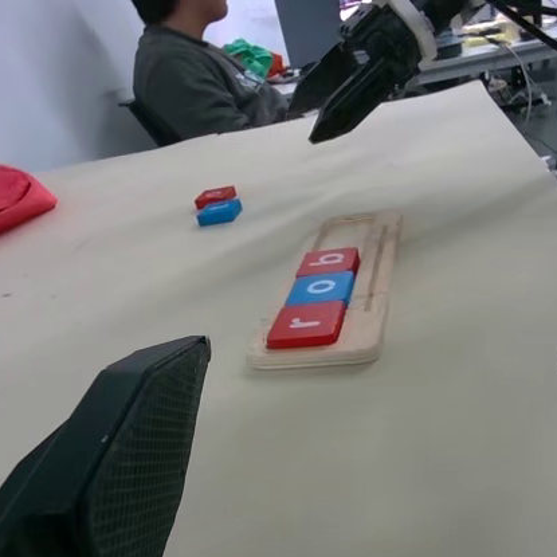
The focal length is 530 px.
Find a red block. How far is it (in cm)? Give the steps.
Location: (306, 325)
Edge pixels: (271, 329), (343, 322)
Size in pixels = √((343 - 271)² + (329 - 322)²) = 72 px
Real size ≈ 3.0 cm
Distance from the camera = focal length × real size / size in pixels = 530 × 3.0 / 72 = 22.1 cm
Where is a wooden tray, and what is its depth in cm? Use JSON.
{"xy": [372, 231], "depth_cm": 30.3}
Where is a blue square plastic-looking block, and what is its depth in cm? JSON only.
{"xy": [330, 287], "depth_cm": 24.6}
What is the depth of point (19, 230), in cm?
51.9
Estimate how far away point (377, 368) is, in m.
0.201
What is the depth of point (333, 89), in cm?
37.3
